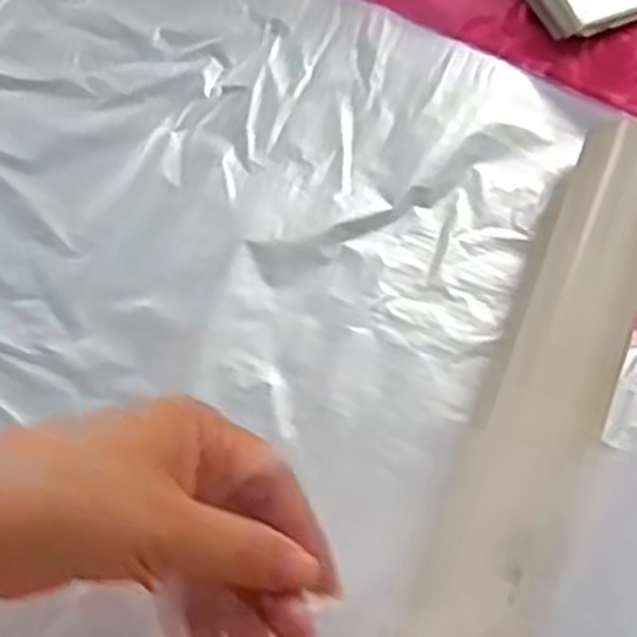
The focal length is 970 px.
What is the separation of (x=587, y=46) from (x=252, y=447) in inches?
9.80

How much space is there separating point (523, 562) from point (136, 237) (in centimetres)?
19.3

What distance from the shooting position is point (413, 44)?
1.408 ft

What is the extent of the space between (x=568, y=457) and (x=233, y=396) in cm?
12.5

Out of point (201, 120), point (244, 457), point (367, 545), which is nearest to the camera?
point (244, 457)

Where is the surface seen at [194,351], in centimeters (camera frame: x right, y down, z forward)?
(-5.0, 1.3, 38.4)

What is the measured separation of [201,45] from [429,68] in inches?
3.94

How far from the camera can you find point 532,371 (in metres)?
0.376

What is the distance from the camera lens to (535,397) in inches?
14.61

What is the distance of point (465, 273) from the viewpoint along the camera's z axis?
408mm

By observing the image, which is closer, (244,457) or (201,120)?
(244,457)

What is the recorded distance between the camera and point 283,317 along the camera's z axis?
390 mm

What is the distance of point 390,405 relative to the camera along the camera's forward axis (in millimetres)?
386

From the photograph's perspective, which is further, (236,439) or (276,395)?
(276,395)

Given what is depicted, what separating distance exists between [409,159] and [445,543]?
160 mm

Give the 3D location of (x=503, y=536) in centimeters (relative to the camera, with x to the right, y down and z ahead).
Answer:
(6.3, 7.5, 34.5)

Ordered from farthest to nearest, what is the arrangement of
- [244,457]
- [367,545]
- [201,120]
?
1. [201,120]
2. [367,545]
3. [244,457]

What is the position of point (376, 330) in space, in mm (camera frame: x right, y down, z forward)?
(23, 5, 395)

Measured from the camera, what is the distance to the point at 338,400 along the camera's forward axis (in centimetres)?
38.3

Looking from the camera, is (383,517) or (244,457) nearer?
(244,457)

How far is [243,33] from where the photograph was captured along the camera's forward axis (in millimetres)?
423

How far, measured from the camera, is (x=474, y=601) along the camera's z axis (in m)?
0.339
